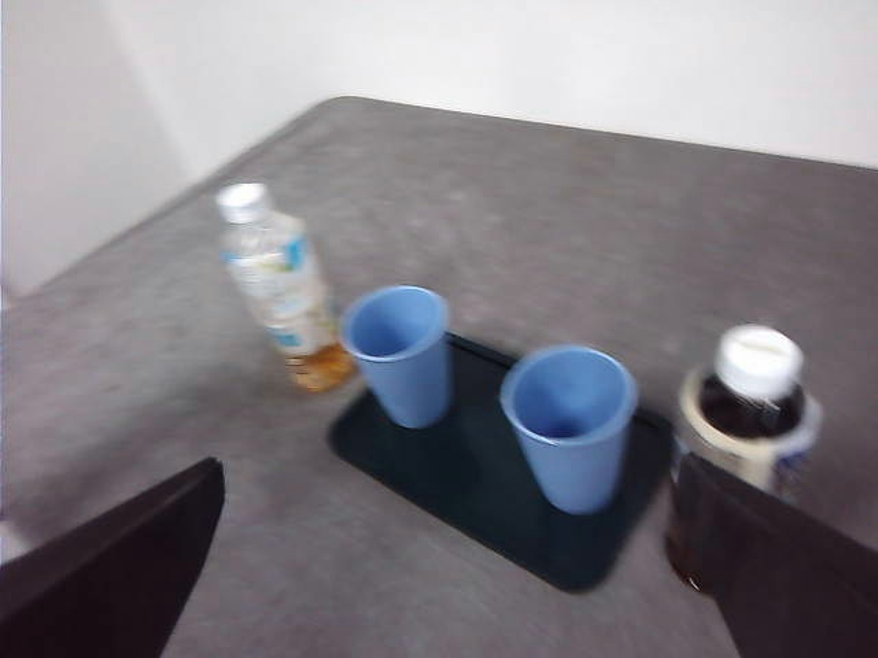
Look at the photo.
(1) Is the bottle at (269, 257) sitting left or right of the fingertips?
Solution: Left
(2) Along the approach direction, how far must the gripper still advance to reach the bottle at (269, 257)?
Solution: 0.360 metres
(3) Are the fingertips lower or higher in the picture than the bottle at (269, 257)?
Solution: Lower
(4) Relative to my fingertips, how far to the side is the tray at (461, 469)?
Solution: Right by 0.009 metres
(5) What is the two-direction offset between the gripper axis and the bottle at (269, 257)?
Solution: Left by 0.139 metres; down by 0.050 metres
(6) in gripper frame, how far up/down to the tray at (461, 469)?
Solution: Down by 0.214 metres
